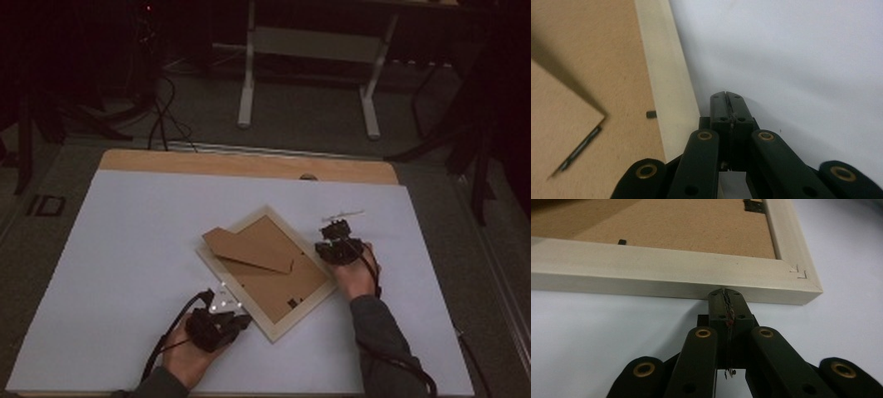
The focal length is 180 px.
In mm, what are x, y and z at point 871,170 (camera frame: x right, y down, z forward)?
(97, 42, 106)

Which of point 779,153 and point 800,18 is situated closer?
point 779,153

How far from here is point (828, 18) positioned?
5.37 inches

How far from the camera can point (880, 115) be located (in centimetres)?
11.4

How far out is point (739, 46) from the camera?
0.451ft

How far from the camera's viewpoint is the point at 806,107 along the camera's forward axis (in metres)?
0.12

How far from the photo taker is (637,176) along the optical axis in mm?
56

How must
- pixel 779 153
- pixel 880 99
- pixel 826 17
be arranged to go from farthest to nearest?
1. pixel 826 17
2. pixel 880 99
3. pixel 779 153

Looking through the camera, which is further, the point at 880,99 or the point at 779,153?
the point at 880,99

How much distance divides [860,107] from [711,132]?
10.7 cm

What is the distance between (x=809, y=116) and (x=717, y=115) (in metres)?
0.07

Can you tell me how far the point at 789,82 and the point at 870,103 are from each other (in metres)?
0.05

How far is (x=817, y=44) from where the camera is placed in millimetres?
132

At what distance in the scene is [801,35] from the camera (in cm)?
13.5

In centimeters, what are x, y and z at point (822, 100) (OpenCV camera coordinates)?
(7.8, 0.1, 12.0)

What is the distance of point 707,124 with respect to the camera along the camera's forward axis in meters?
0.09

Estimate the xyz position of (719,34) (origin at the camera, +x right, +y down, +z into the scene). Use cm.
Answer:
(1.0, -5.1, 14.2)

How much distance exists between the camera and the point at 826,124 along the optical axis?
116 millimetres

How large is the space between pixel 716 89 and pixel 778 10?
8.5 centimetres

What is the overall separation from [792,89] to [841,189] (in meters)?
0.08

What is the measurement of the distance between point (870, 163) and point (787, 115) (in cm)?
5.3

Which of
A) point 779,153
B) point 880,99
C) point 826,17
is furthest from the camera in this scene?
point 826,17
